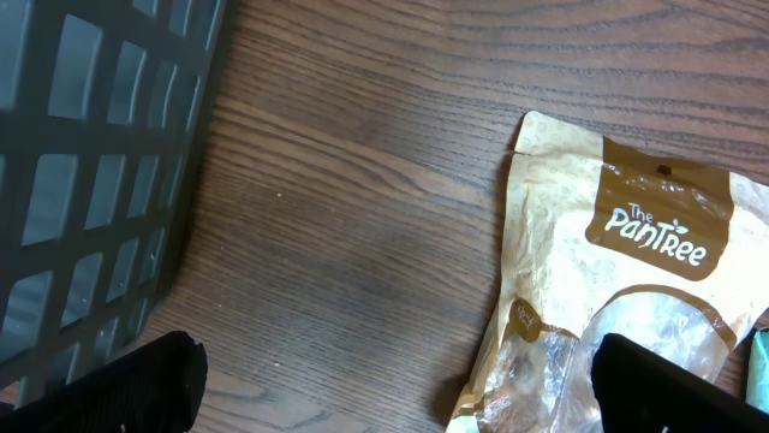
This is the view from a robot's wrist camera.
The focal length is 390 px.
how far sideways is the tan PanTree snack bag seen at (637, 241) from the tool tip 127mm right
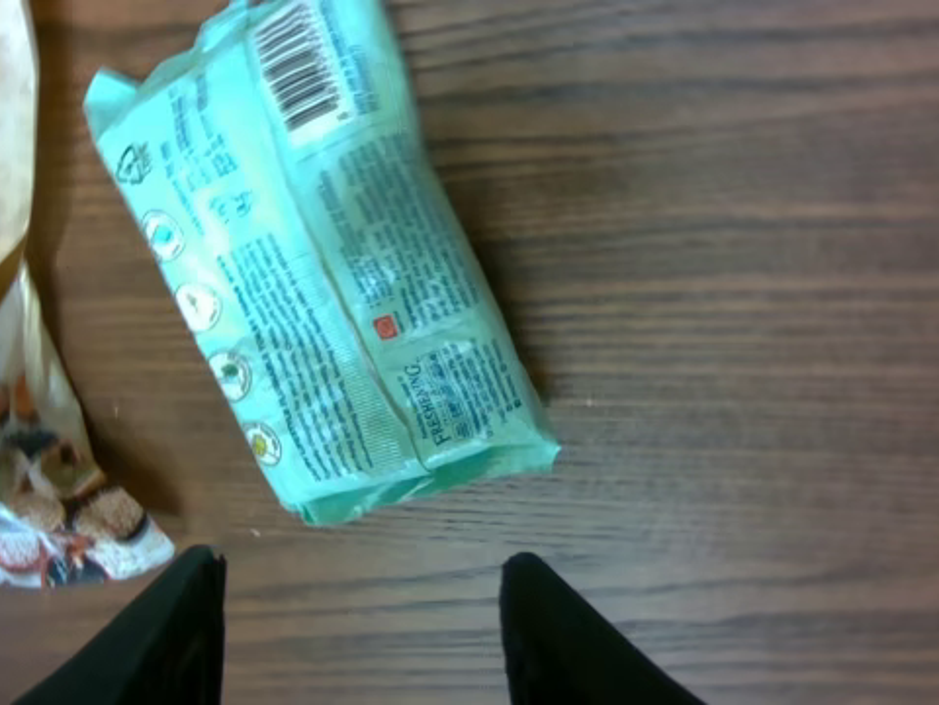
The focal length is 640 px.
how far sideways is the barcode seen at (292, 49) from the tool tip 18mm left
